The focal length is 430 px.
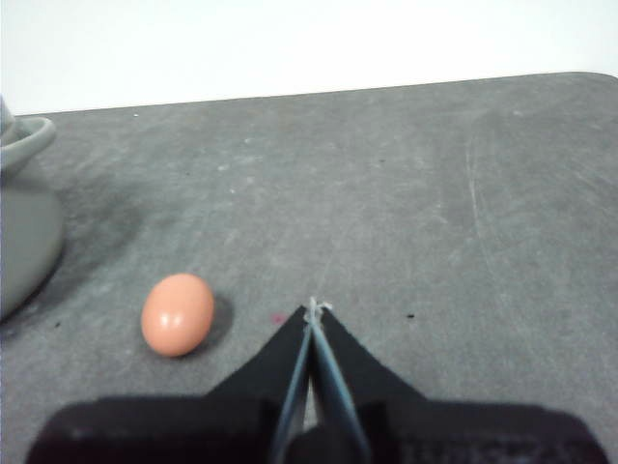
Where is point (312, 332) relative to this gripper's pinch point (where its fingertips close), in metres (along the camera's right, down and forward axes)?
(-0.001, 0.000, -0.024)

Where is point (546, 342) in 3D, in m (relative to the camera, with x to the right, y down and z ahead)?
(0.137, 0.067, 0.262)

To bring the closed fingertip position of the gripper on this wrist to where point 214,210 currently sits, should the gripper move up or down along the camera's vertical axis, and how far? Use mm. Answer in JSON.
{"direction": "up", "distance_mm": 46}

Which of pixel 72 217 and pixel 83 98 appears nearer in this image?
pixel 72 217

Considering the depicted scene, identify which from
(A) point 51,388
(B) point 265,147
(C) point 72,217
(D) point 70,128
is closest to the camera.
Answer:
(A) point 51,388

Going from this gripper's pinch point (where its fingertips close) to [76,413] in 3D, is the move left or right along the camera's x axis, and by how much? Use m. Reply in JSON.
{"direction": "left", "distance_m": 0.030}

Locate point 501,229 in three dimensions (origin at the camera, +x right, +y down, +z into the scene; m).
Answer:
(0.153, -0.001, 0.361)

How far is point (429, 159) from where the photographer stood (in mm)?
482

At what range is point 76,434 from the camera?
51 millimetres

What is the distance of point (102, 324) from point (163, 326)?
7.8 cm

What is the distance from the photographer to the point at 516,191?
1.346ft

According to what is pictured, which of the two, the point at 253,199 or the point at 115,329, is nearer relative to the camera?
the point at 115,329

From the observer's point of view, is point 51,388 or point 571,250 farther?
point 571,250

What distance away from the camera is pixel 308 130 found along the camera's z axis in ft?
1.926

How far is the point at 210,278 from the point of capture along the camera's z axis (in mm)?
341

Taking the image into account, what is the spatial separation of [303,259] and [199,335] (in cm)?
11.1

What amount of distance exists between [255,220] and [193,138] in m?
0.251

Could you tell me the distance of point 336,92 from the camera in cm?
72.3

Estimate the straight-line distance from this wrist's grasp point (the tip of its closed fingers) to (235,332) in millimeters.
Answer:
172

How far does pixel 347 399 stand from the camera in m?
0.080

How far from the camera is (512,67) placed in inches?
27.39

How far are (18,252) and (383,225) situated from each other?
0.907 ft

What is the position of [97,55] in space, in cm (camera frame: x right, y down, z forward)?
(-35.1, -28.0, 70.0)

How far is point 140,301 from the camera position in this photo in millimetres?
325

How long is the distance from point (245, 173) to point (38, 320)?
25.0 cm

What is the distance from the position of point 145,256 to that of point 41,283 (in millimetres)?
81

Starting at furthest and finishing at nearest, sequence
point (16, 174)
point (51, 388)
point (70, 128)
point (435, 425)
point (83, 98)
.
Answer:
point (83, 98)
point (70, 128)
point (16, 174)
point (51, 388)
point (435, 425)
